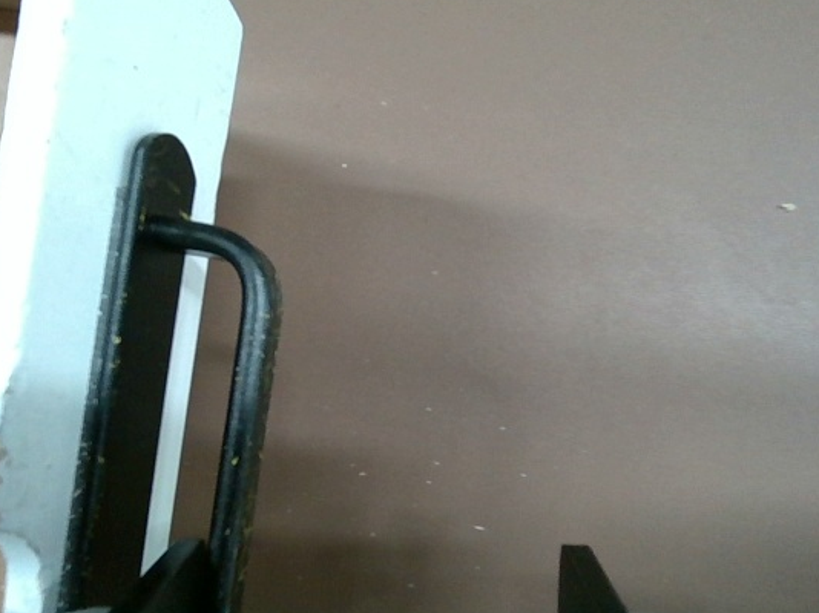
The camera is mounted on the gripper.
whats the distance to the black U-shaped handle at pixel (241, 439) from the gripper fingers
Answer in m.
About 0.060 meters
